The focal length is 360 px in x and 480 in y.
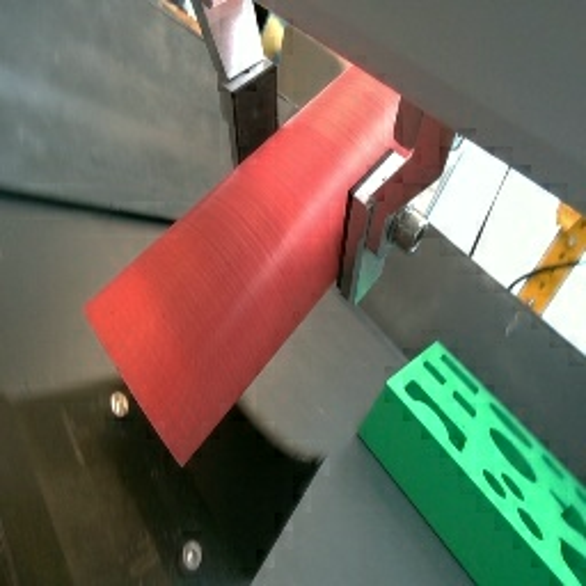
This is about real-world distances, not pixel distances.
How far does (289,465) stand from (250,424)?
26 mm

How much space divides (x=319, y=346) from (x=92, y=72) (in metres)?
0.322

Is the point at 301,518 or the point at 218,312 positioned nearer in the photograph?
the point at 218,312

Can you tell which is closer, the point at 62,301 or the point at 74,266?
the point at 62,301

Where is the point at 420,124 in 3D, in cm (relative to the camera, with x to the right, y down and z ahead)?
(3.3, -3.2, 8.9)

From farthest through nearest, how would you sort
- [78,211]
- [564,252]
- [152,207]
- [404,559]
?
[564,252] > [152,207] > [78,211] > [404,559]

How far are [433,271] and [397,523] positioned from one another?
341mm

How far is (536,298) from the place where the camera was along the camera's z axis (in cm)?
52.3

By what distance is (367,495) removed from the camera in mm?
285

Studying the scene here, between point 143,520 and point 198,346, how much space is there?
11.0 centimetres

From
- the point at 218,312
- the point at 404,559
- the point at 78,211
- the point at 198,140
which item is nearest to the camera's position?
the point at 218,312

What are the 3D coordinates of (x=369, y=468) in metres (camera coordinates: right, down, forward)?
(0.073, 0.115, 0.312)

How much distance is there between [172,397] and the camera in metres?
0.099

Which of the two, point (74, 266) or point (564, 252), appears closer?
point (74, 266)

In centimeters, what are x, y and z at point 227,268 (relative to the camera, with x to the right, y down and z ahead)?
(-1.7, -0.5, 10.6)

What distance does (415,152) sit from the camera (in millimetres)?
93

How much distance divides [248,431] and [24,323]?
153mm

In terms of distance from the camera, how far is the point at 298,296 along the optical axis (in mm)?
120

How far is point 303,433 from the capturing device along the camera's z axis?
0.294m

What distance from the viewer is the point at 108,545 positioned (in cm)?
15.6

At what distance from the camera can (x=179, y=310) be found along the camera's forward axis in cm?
10.1

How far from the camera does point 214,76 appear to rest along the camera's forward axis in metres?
0.498

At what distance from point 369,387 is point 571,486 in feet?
0.780
